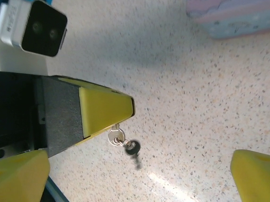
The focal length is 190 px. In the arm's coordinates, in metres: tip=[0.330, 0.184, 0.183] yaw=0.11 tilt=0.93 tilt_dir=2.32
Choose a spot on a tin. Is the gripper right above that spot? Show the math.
Tin: pixel (230, 3)
Where the gripper would land: (228, 144)
Error right in the picture ≈ 0.037 m
Error up in the picture ≈ 0.131 m
Picture right, in the arm's axes = (cos(yaw), sin(yaw)) = (cos(0.11), sin(0.11)) = (0.994, 0.110)
Picture up, in the arm's axes = (-sin(yaw), cos(yaw)) = (-0.110, 0.994)
Move = error right × picture right + error up × picture up = 0.037 × (0.994, 0.110) + 0.131 × (-0.110, 0.994) = (0.022, 0.134) m
Goal = tip + move = (0.330, 0.184) + (0.022, 0.134) = (0.352, 0.318) m
Distance to move = √(0.022² + 0.134²) = 0.136 m
Lined up (within 0.02 m)? 0.136 ≥ 0.02, so no
